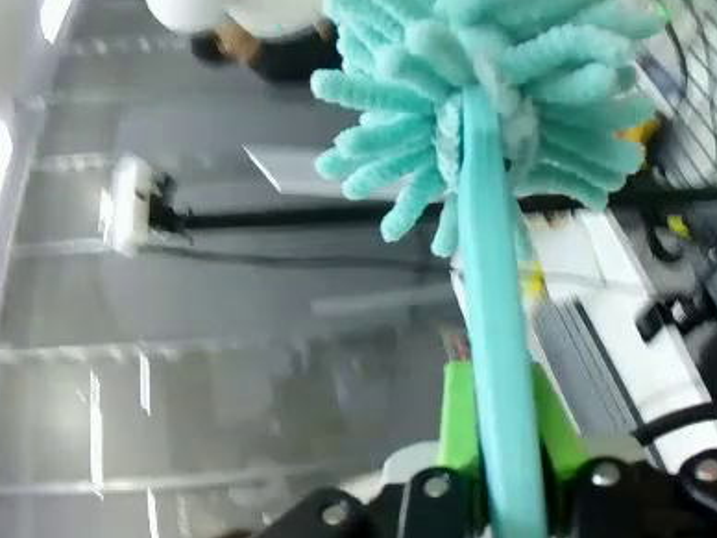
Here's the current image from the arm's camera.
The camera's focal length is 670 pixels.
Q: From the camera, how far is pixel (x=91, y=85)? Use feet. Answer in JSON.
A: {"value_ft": 13.0}
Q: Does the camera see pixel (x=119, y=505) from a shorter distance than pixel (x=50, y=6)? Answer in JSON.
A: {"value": true}
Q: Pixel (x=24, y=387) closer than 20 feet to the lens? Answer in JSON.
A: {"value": true}
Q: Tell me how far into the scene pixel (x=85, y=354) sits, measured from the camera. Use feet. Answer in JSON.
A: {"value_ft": 9.6}
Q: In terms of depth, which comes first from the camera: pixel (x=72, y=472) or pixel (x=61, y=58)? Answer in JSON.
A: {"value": "pixel (x=72, y=472)"}
